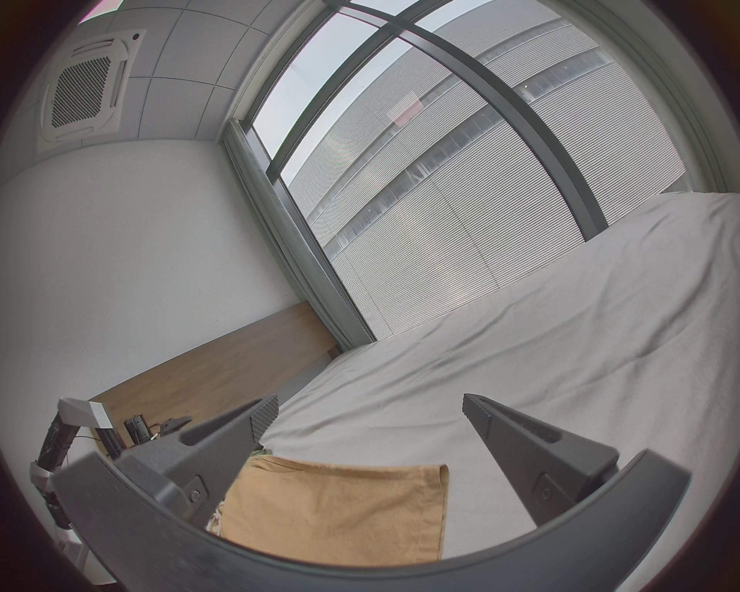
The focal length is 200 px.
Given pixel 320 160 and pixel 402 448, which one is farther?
pixel 320 160

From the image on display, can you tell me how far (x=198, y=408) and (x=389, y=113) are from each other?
183.8 centimetres

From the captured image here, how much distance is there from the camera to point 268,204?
130.7 centimetres

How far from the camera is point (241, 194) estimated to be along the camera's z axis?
4.821ft

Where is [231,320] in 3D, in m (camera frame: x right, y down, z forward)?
(-0.849, 0.147, 1.068)

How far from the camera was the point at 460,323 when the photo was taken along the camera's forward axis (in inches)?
27.00

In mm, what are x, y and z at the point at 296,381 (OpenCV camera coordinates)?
(-434, 504, 1098)

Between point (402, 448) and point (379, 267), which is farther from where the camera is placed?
point (379, 267)

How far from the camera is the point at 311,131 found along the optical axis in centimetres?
119.9

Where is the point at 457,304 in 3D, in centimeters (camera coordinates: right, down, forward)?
(46.9, 4.0, 101.7)

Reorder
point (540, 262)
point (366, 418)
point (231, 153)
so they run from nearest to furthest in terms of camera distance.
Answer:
1. point (366, 418)
2. point (540, 262)
3. point (231, 153)

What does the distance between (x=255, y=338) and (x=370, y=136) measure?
1377mm

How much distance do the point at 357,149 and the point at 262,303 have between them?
1180 mm

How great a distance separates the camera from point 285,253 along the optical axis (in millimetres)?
1352

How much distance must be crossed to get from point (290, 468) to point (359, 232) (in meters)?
1.193

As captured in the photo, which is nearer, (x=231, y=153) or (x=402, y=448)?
(x=402, y=448)

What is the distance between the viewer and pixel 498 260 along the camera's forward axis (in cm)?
86.7

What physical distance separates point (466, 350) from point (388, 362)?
13.16 inches

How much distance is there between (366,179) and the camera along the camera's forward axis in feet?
3.607

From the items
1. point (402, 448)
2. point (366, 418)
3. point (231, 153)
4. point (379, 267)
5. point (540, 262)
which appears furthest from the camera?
point (231, 153)

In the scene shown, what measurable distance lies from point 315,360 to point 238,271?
81.2 cm

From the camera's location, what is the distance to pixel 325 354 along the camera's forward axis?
4.363 ft

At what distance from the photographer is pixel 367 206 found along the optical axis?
114.6cm
